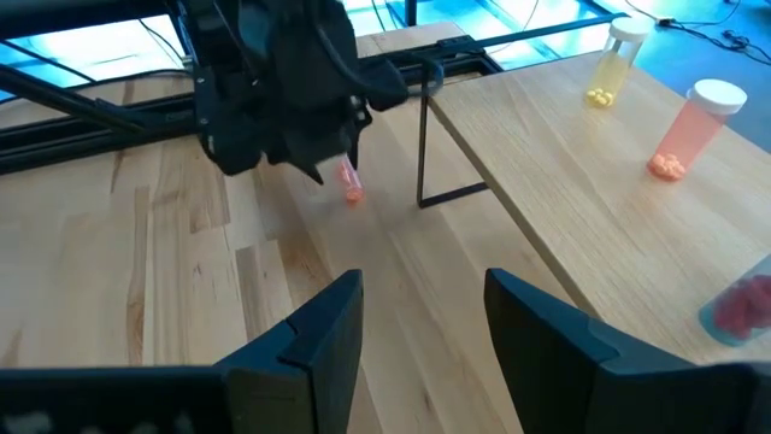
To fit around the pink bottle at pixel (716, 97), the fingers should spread 2.6 cm.
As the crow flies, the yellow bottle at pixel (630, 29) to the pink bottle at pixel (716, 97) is 8.5 cm.
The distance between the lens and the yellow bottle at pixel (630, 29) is 27.3 cm.
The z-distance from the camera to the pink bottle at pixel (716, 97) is 21.9 cm.
